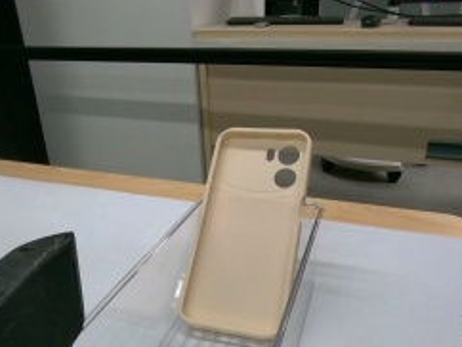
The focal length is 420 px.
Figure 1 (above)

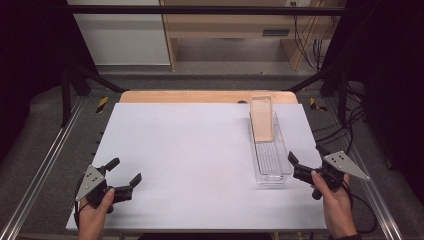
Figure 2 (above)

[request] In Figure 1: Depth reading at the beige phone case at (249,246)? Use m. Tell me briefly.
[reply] The depth of the beige phone case at (249,246) is 0.314 meters.
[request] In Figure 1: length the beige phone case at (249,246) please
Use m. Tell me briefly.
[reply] Judging from the image, the beige phone case at (249,246) is about 0.168 meters long.
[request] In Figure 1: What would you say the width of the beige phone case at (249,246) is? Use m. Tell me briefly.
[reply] The beige phone case at (249,246) has a width of 0.080 meters.
